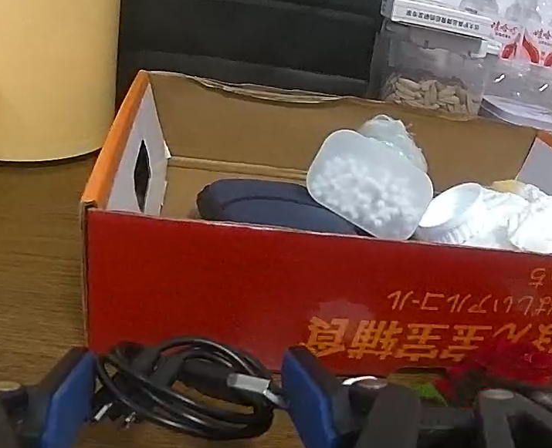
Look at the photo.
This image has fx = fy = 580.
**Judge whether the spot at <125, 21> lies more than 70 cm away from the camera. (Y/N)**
N

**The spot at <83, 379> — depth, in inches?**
4.8 in

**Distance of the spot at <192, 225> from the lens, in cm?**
20.0 cm

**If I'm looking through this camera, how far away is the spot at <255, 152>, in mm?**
432 mm

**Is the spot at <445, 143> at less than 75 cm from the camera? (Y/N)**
Y

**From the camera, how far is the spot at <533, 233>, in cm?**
27.5 cm

